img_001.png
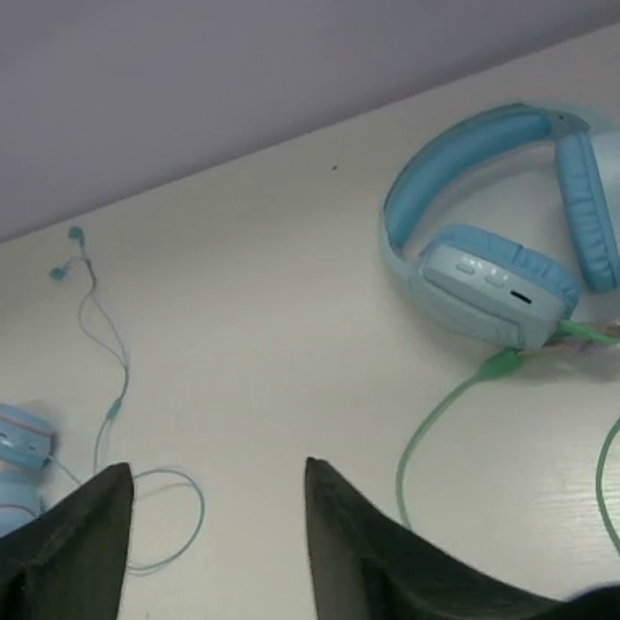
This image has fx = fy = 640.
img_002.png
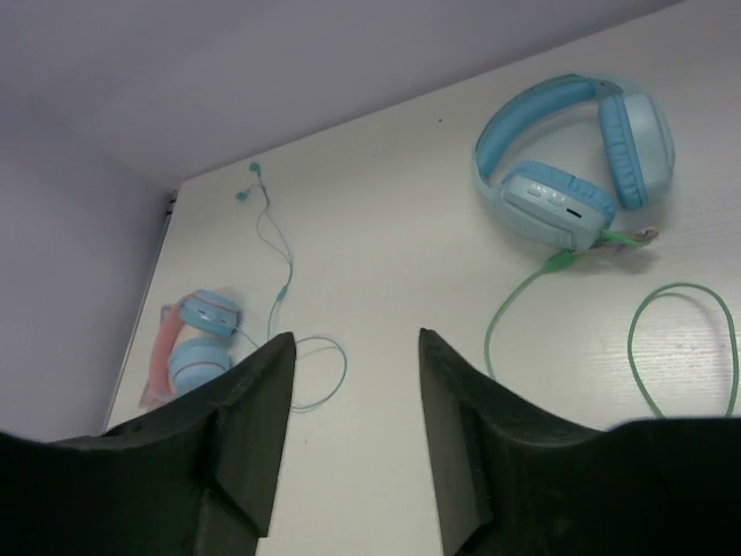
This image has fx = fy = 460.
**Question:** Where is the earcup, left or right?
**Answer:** right

